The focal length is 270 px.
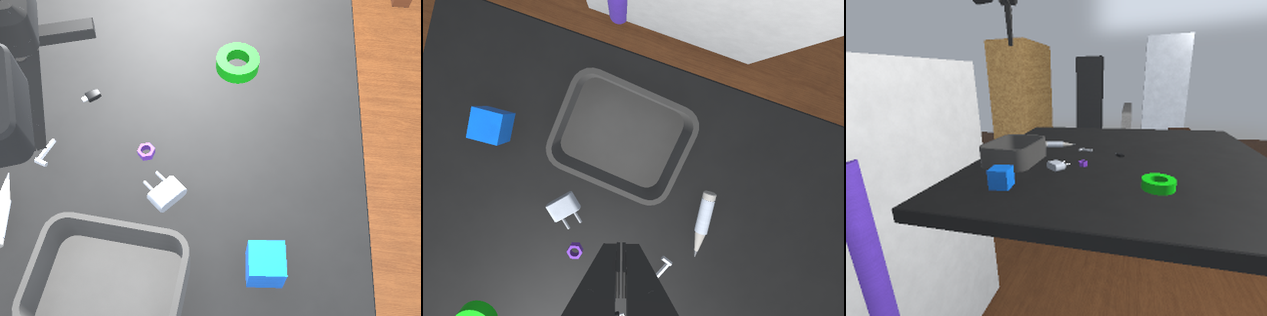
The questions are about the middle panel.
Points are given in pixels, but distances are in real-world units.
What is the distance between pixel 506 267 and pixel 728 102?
388mm

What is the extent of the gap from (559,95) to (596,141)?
3.06 inches

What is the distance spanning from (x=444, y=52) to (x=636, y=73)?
25.2cm

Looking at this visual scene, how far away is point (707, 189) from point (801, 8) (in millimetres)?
563

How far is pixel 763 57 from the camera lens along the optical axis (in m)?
1.099

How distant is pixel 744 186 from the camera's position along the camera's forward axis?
386 millimetres

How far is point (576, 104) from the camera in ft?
1.147

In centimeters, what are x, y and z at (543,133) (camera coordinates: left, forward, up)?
(12.3, 35.9, 3.4)

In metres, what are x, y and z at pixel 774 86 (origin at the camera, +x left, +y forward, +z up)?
(-0.638, 1.281, 0.331)

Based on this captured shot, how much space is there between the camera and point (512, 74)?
34.1 centimetres

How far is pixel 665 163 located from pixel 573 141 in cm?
12.7

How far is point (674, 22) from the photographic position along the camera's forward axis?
3.345 ft

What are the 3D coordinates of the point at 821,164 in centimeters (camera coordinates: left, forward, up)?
(-24.7, 38.4, -0.7)

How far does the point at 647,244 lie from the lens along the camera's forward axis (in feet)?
1.304

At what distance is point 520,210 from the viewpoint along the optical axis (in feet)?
1.245

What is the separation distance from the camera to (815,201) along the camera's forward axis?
39.4 centimetres

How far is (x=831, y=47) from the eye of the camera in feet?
4.124
